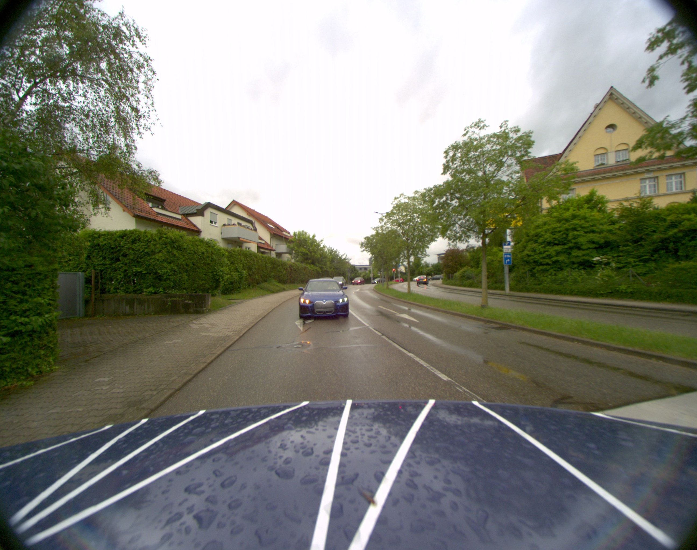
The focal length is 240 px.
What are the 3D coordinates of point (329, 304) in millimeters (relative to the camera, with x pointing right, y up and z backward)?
(-718, -940, -8438)

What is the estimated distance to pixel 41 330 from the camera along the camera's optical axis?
3.70 meters

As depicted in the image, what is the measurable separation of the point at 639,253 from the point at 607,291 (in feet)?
10.8

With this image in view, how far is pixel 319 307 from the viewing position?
8.43 meters

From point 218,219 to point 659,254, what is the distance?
112ft

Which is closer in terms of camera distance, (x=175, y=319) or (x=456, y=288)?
(x=175, y=319)

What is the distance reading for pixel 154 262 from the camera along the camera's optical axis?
9.79 meters

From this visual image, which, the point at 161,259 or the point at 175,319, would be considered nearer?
the point at 175,319

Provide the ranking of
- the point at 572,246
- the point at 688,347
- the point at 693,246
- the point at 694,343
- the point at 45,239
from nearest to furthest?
1. the point at 45,239
2. the point at 688,347
3. the point at 694,343
4. the point at 693,246
5. the point at 572,246

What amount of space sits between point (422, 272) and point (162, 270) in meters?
73.9

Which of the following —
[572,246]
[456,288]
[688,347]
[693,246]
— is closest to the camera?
[688,347]

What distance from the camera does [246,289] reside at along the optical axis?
1907 centimetres

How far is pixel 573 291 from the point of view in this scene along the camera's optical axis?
51.1ft

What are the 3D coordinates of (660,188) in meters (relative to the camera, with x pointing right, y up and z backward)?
(27.69, 7.96, -21.84)

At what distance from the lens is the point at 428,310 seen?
11.5 m

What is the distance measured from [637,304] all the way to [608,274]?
411 cm

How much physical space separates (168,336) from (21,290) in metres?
3.50

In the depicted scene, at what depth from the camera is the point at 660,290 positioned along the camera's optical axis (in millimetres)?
11899

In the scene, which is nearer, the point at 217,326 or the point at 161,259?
the point at 217,326

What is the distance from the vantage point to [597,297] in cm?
1410

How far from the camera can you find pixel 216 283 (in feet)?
41.4

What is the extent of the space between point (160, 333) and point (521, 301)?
65.6ft

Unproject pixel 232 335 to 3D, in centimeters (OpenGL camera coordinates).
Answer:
(-329, -162, -688)
